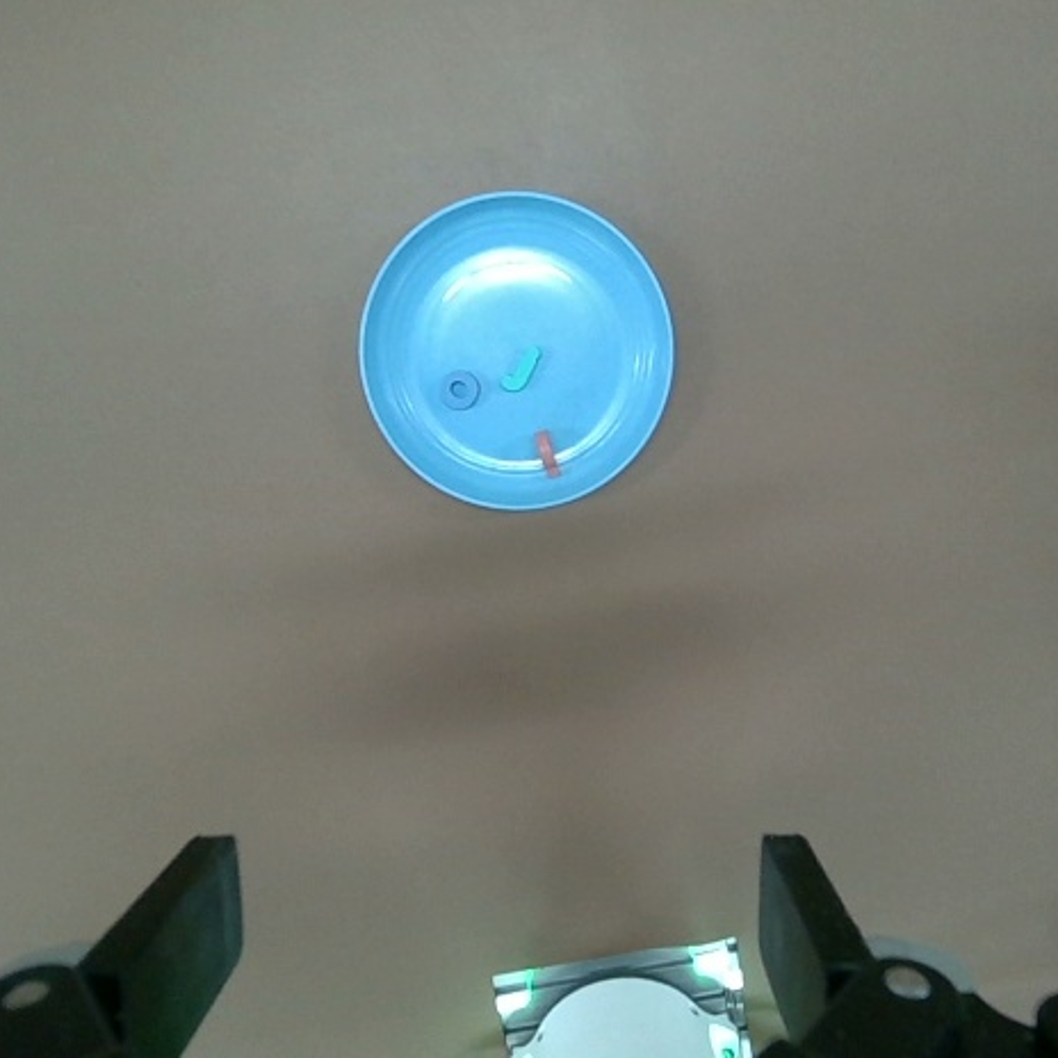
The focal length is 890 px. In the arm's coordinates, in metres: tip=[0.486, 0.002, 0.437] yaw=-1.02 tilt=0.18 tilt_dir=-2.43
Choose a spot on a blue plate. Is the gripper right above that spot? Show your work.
Blue plate: at (518, 327)
Spot straight below the gripper: (522, 441)
Gap right in the image ≈ 0.000 m
Gap up in the image ≈ 0.074 m
Image right, in the arm's axes = (cos(yaw), sin(yaw)) = (cos(-1.02), sin(-1.02)) = (0.523, -0.852)
Image up, in the arm's axes = (-sin(yaw), cos(yaw)) = (0.852, 0.523)
Move = gap right × image right + gap up × image up = 0.000 × (0.523, -0.852) + 0.074 × (0.852, 0.523) = (0.063, 0.039) m
Target = tip + move = (0.486, 0.002) + (0.063, 0.039) = (0.549, 0.041) m
Distance to move = √(0.063² + 0.039²) = 0.074 m
Lined up (within 0.02 m)? 0.074 ≥ 0.02, so no
